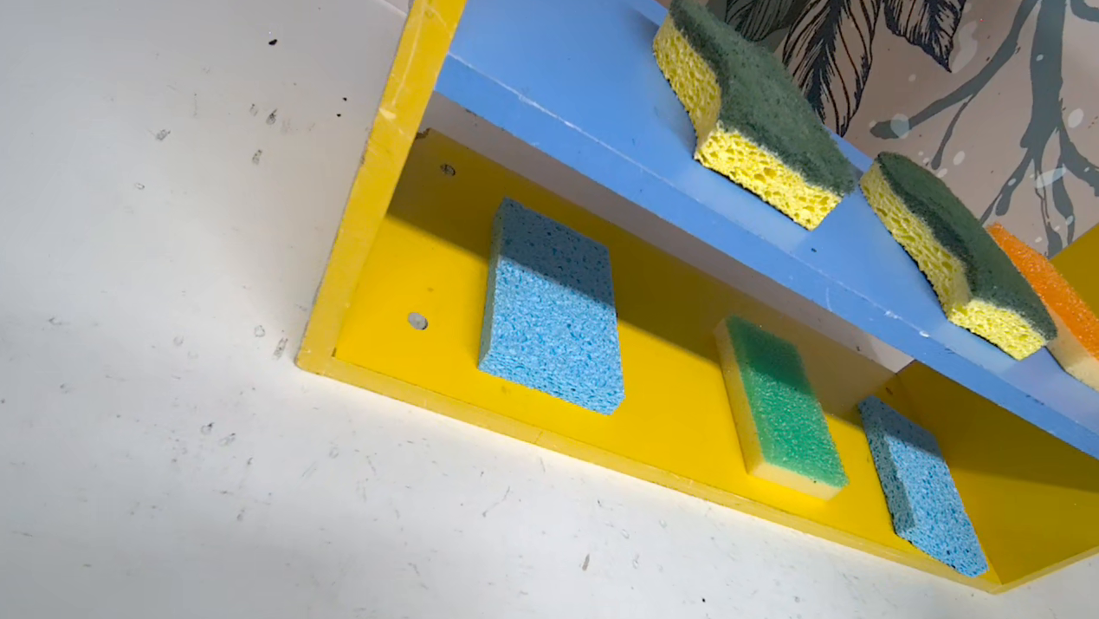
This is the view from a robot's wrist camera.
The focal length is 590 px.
In normalised coordinates running from -1 at the left edge to +1 at the right edge, is the orange sponge at (1093, 355)'s horizontal coordinate positive or negative?
Positive
To drag the bright green foam sponge at (787, 441) away from the orange sponge at (1093, 355), should I pull it leftward in the picture?
Yes
In this frame rotated by 180 degrees, is the bright green foam sponge at (787, 441) to the left or right of the blue sponge at (550, 348)?
Left
If y coordinates were measured upward from the bottom edge of the photo, which of the blue sponge at (550, 348) or the bright green foam sponge at (787, 441) would have the larger y?
The blue sponge
Viewing this photo on a small screen that starts at the top and scrolls down, which of the blue sponge at (550, 348) or the bright green foam sponge at (787, 441) comes into view first?
The blue sponge
